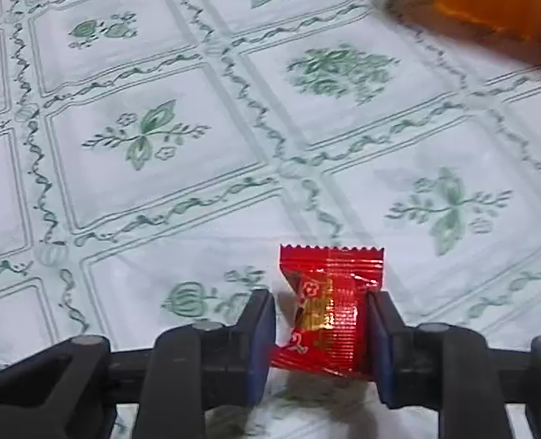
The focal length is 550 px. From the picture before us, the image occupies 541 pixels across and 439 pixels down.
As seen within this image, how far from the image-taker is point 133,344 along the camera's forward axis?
184mm

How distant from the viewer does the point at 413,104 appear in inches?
9.65

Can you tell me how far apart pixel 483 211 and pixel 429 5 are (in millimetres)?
143

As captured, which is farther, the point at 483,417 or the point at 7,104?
the point at 7,104

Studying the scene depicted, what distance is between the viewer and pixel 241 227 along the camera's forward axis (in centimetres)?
21.0

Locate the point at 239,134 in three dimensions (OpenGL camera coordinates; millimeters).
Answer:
(-14, 37, -235)

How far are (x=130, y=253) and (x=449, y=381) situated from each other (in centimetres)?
14.6

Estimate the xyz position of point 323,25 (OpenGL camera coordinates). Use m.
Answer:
(0.027, 0.103, -0.280)

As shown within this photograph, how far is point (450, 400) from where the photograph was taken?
3.02 inches

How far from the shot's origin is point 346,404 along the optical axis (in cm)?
17.2

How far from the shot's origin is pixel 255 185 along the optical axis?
0.220m

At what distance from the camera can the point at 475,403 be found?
74 mm

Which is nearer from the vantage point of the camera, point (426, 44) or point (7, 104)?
point (7, 104)

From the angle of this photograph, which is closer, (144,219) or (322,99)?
(144,219)

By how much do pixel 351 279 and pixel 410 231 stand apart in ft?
0.200

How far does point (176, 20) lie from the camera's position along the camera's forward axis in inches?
11.15

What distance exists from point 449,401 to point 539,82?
0.235m
